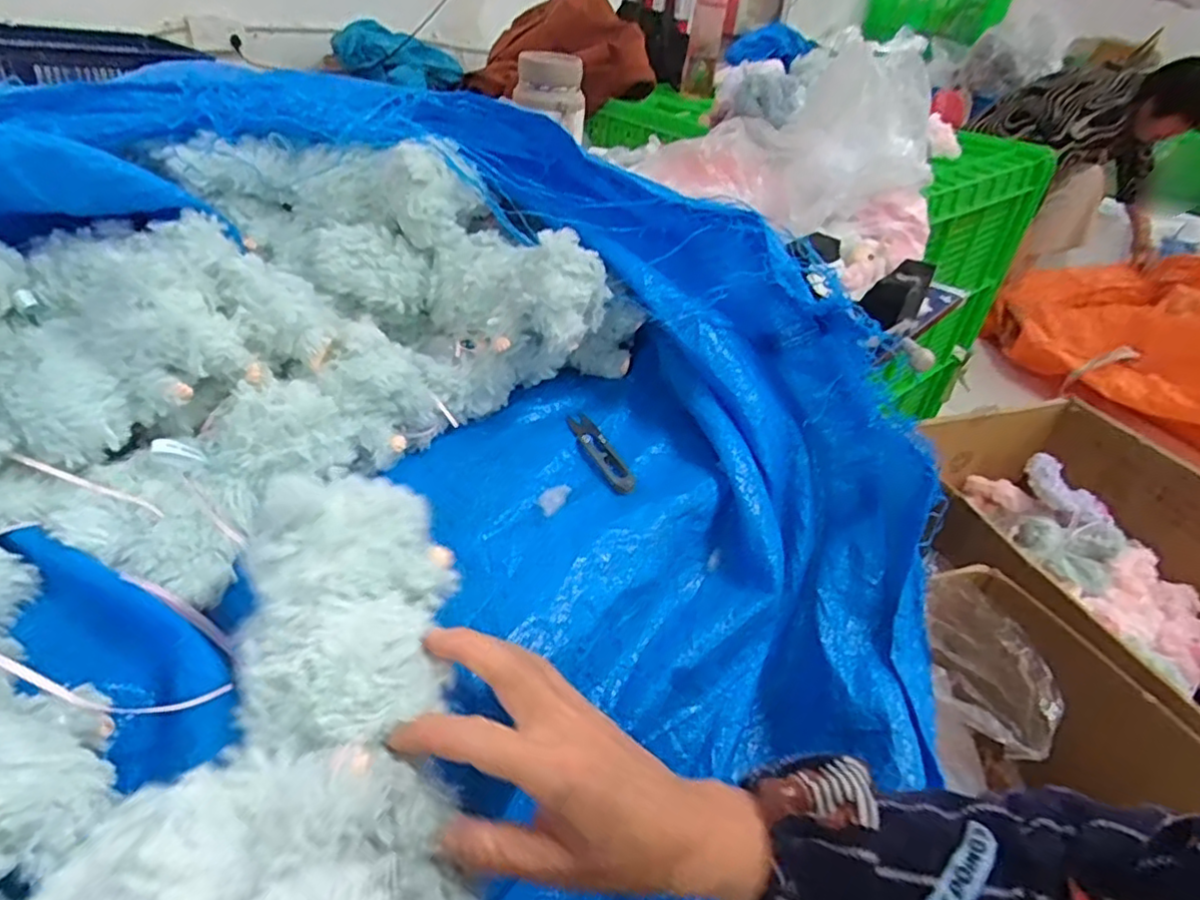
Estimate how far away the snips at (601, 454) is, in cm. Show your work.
Edge pixels: (573, 416), (630, 493)
Real span ≈ 7.6 cm
Span in pixels = √((630 - 573)² + (493 - 416)²) = 96 px
Focal length ≈ 670 px
Distance from the camera = focal length × real span / span in pixels = 670 × 7.6 / 96 = 53.0 cm
